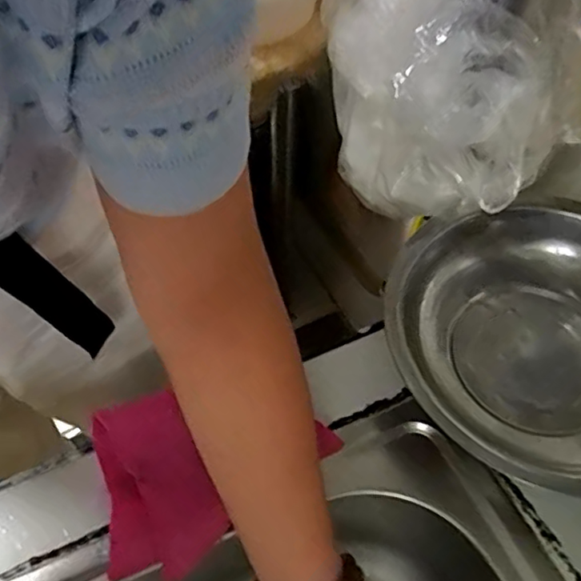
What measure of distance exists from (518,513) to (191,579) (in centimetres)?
32.7

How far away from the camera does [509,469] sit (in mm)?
404

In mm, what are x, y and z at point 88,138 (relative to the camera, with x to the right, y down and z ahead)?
(-86, -64, 251)

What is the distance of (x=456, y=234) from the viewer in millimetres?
527

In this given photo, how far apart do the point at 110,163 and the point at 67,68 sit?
1.89 inches

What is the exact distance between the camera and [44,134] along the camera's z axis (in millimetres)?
280

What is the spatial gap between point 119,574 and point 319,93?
748mm

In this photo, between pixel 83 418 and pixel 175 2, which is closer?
pixel 175 2

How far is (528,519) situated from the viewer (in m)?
0.437

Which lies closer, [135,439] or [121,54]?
[121,54]

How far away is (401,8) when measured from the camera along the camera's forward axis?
507mm

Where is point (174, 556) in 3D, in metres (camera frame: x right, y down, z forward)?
(-0.083, 0.192, 0.412)

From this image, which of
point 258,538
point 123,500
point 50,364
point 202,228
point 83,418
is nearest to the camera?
point 202,228

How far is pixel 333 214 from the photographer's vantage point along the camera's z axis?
3.496ft

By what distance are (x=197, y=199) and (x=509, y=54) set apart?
1.200 ft

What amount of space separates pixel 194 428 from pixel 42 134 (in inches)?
7.37

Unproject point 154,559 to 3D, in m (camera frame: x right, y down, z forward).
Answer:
(-0.098, 0.194, 0.411)

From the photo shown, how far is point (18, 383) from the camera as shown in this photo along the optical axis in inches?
19.53

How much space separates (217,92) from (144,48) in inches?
1.31

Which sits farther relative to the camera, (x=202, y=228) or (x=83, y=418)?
(x=83, y=418)

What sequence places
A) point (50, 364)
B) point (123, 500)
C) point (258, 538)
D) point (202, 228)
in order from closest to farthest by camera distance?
point (202, 228), point (258, 538), point (123, 500), point (50, 364)

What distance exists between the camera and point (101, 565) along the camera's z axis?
0.407 metres

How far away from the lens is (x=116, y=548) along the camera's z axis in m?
0.411
